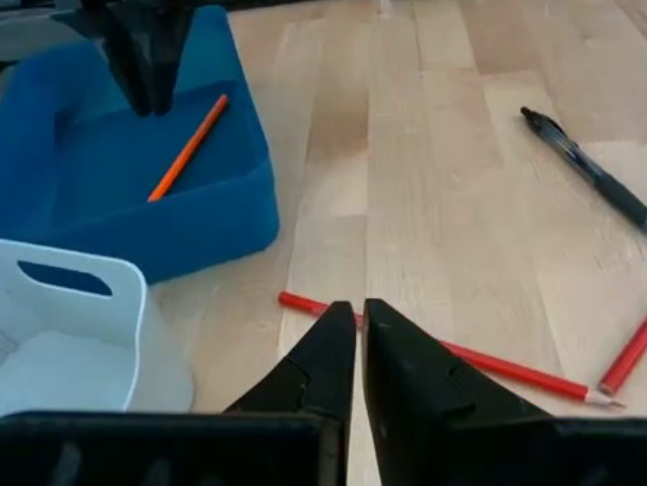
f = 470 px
the red pencil at (625, 360) distance (gripper tips): 175mm
the blue bin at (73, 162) distance (gripper tips): 375mm
the black pen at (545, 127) distance (gripper tips): 284mm
